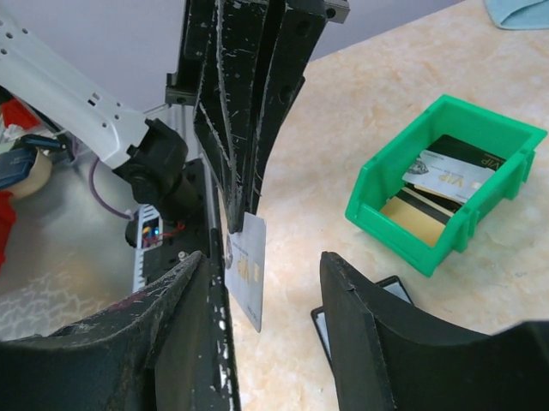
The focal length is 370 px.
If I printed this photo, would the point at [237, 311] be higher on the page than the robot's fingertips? no
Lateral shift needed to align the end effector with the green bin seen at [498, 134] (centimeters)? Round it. right by 25 cm
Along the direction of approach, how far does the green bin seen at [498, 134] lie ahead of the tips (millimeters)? 237 mm
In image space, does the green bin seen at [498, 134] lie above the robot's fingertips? yes
